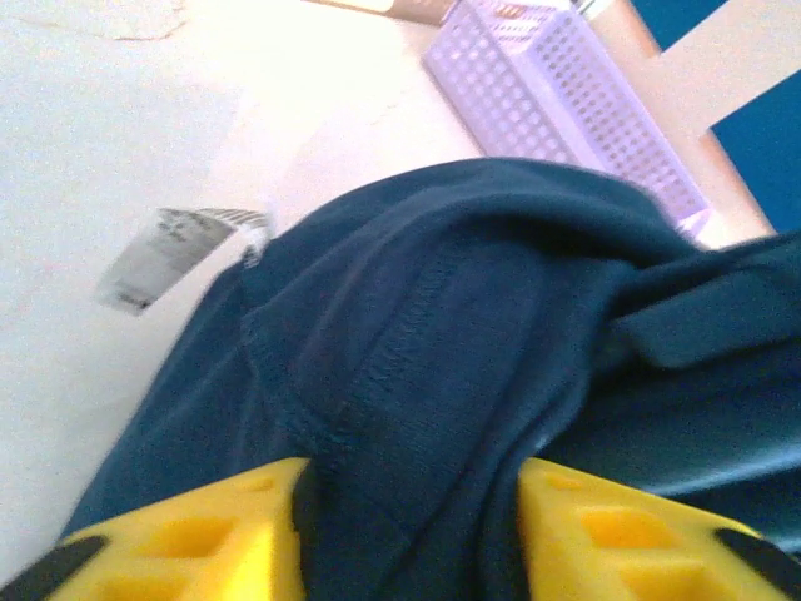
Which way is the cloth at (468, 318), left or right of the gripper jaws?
right
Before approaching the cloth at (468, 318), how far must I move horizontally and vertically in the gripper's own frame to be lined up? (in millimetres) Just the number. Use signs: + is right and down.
[11, -27]
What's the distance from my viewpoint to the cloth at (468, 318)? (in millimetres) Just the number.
96
